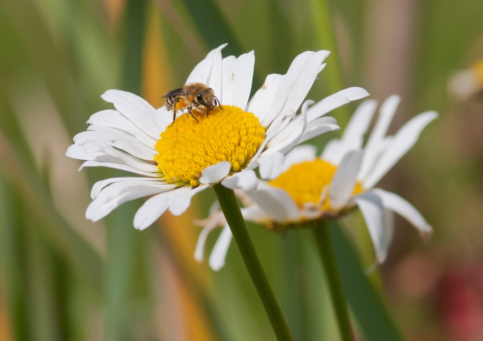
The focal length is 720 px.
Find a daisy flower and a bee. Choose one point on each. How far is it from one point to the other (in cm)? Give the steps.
Daisy flower: pixel (205, 138), depth: about 10.0 cm
Bee: pixel (192, 99), depth: about 10.7 cm
Offset across the image: about 0.7 cm
Depth offset = 10.7 - 10.0 = 0.7 cm
Distance = sqrt(offset across the image^2 + depth offset^2) = sqrt(0.7^2 + 0.7^2) = 1.0 cm
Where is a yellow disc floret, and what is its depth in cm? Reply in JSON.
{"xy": [207, 142], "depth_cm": 9.9}
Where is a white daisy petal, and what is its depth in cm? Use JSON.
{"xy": [118, 198], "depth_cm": 9.0}
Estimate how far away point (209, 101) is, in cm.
10.8
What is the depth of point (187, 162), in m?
0.099
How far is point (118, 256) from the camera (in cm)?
12.1
